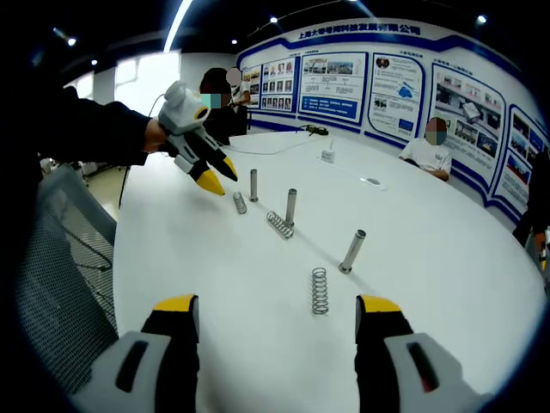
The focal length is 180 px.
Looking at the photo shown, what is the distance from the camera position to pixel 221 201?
316 millimetres

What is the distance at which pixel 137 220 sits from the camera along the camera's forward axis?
250 millimetres

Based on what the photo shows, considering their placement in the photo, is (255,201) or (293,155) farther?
(293,155)

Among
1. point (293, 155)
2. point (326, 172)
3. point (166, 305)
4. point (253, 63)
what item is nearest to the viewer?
point (166, 305)

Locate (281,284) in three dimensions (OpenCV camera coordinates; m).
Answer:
(0.004, 0.076, 0.183)

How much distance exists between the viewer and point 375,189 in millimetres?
409

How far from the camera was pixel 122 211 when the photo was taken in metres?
0.269

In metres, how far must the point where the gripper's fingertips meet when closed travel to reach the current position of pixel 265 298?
0.051

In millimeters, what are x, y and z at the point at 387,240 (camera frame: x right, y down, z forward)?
(175, 44, 250)

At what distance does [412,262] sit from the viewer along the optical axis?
0.207 meters

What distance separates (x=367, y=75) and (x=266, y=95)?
219.3 centimetres

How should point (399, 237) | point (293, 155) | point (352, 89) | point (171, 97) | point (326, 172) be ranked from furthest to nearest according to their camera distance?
point (352, 89), point (293, 155), point (326, 172), point (399, 237), point (171, 97)

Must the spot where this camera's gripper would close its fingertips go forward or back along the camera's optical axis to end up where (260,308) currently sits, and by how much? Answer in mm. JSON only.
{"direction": "forward", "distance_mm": 31}

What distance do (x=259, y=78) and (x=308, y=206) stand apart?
403.7 cm

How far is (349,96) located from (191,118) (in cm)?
243.2

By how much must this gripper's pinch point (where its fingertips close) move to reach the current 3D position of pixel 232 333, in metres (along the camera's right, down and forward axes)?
(-0.044, 0.045, 0.006)

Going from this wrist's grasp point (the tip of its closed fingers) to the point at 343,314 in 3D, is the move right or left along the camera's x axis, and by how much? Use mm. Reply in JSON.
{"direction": "right", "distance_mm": 61}

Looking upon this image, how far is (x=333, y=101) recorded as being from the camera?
6.960 feet

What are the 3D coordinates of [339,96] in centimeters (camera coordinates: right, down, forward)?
(84.0, -159.4, 201.2)

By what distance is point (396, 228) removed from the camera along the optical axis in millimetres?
279

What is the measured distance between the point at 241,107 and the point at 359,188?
236.3cm

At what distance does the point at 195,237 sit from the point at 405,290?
0.947 feet

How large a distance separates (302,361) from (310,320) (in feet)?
0.141

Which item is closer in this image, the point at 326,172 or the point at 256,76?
the point at 326,172

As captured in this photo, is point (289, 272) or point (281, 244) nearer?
point (289, 272)

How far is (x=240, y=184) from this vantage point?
37.7cm

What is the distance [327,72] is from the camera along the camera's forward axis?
1.951 metres
